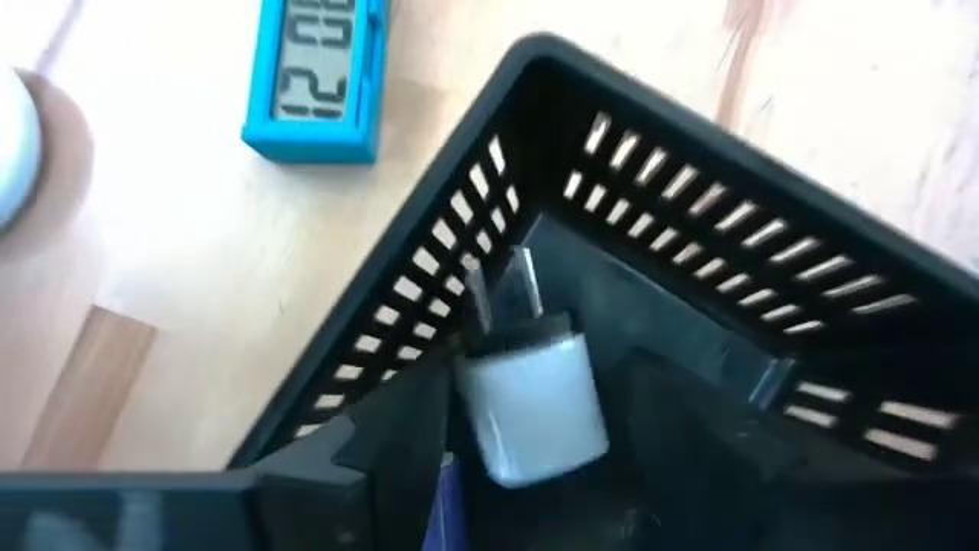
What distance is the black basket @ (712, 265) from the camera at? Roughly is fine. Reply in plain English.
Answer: Its depth is about 0.13 meters.
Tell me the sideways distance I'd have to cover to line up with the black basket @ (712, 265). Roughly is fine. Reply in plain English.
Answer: Best guess: 0.05 meters right.
